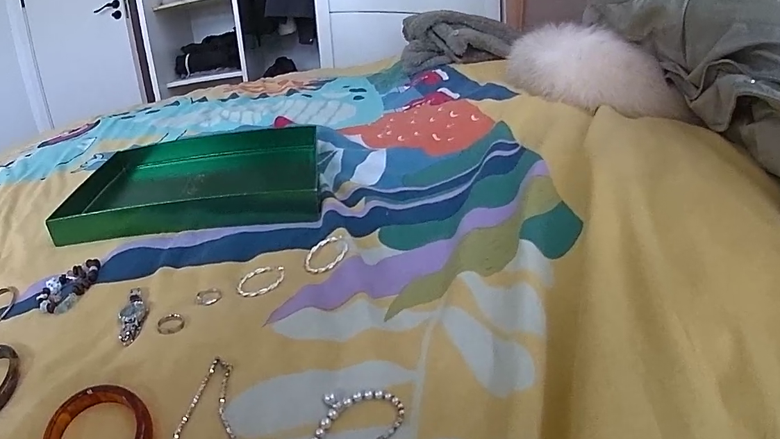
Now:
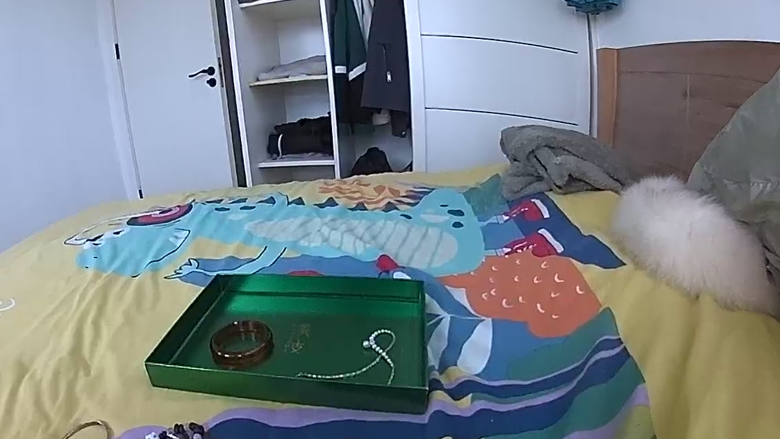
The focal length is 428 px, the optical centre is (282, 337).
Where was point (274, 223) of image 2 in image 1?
[177, 117]
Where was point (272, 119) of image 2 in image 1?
[179, 42]
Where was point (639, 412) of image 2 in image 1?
[539, 181]
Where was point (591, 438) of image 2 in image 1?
[495, 213]
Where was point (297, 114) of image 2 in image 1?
[203, 34]
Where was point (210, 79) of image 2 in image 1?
[115, 12]
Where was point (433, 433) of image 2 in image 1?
[326, 230]
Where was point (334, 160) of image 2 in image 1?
[242, 71]
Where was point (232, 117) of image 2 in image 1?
[138, 44]
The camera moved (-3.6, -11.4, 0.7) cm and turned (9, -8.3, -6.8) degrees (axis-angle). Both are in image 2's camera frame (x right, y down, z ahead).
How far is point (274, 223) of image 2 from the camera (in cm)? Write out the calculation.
Match in image 1: (177, 117)
Lens distortion: too large to triangulate
Depth ≈ 90.9 cm
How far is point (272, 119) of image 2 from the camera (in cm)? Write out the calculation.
Match in image 1: (179, 42)
Lens distortion: too large to triangulate
Depth ≈ 187.0 cm
